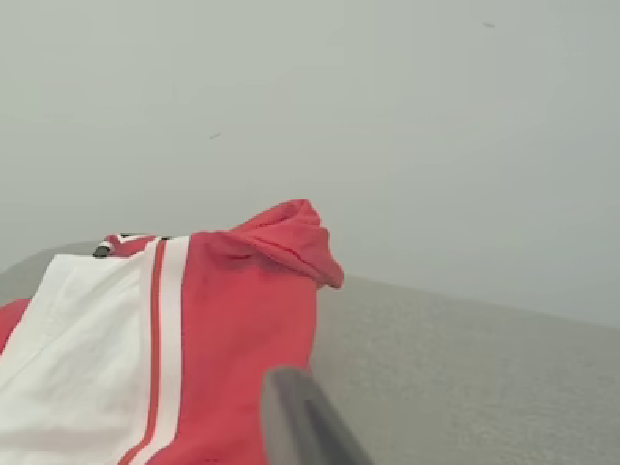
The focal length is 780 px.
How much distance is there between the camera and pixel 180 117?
2.412 ft

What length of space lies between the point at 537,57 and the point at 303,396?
616 millimetres

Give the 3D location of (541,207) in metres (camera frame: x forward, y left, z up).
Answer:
(0.703, -0.187, 0.018)

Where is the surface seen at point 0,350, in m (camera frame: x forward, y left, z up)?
(0.328, 0.138, -0.052)

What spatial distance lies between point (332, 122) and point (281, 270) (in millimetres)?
394

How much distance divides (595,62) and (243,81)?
277 mm

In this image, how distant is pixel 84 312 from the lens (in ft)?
1.01

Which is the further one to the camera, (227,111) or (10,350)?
(227,111)

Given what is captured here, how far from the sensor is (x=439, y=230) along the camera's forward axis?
0.72 m

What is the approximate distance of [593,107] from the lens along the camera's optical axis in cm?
67.4

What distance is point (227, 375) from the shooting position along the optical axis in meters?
0.31

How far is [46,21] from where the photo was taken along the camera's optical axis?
729 mm

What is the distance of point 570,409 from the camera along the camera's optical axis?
41.1cm

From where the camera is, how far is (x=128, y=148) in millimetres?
755

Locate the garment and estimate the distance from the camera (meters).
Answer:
(142,412), 0.296 meters

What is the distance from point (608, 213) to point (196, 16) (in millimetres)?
382
